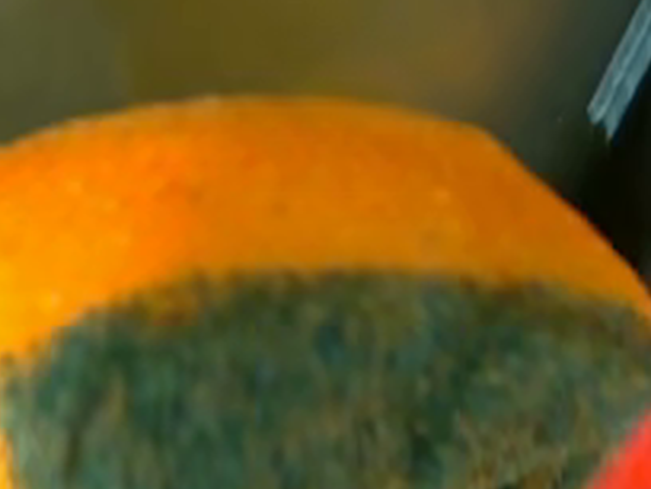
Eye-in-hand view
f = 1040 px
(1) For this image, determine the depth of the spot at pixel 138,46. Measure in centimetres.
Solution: Roughly 19.7 centimetres.
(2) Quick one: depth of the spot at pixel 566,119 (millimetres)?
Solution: Roughly 210 millimetres.
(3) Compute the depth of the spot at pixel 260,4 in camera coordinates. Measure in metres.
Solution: Roughly 0.198 metres.
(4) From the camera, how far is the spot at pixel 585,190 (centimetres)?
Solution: Roughly 21.1 centimetres.
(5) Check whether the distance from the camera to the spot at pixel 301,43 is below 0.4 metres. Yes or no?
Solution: Yes.
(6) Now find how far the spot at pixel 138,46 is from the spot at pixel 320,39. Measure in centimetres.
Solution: Roughly 3.5 centimetres.
